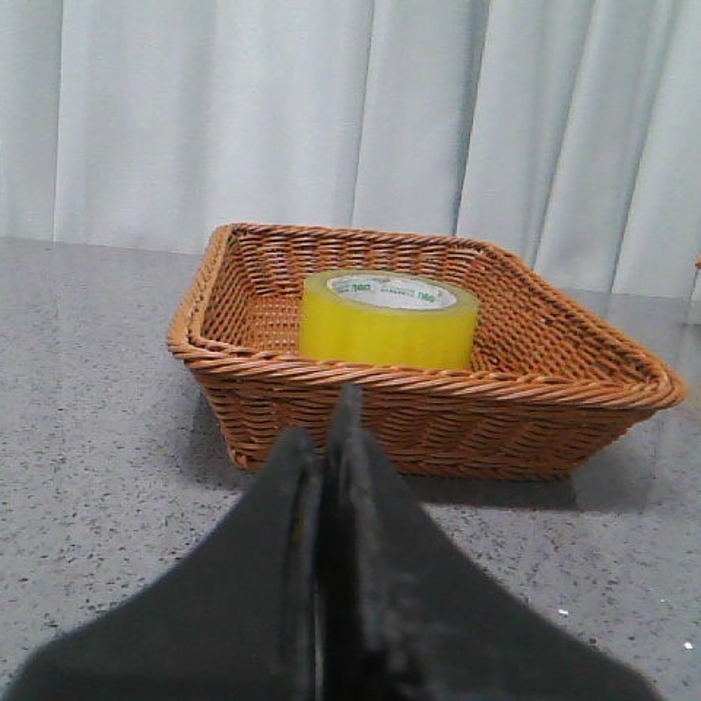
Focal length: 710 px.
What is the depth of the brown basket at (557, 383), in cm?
34.5
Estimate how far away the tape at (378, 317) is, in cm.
42.9
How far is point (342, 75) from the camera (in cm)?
73.1
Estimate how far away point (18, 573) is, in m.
0.26
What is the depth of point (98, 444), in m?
0.36
